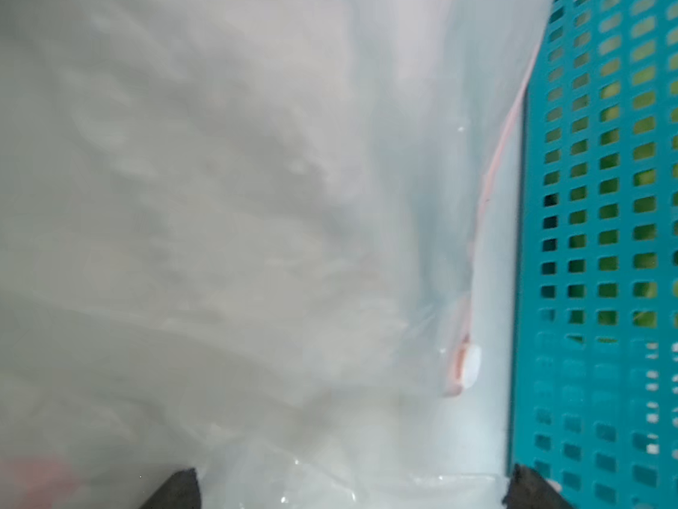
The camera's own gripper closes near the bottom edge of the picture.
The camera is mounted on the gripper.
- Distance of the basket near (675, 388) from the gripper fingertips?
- 0.119 m
